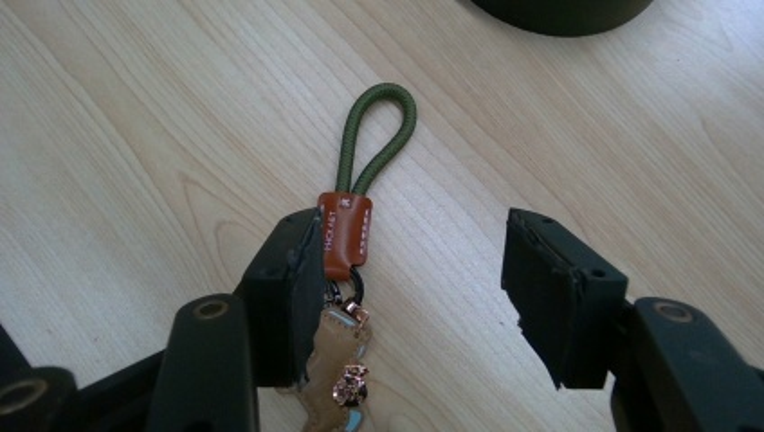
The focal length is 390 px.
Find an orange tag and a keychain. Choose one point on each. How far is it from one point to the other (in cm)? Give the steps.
Orange tag: at (346, 207), depth ≈ 18.0 cm
Keychain: at (332, 395), depth ≈ 17.1 cm
Offset in the image plane ≈ 8.2 cm
Depth offset = 18.0 − 17.1 = 0.9 cm
Total distance = √(offset in the image plane² + depth offset²) = √(8.2² + 0.9²) = 8.2 cm
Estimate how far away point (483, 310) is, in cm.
18.8
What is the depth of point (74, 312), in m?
0.176
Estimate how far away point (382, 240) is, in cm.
19.1
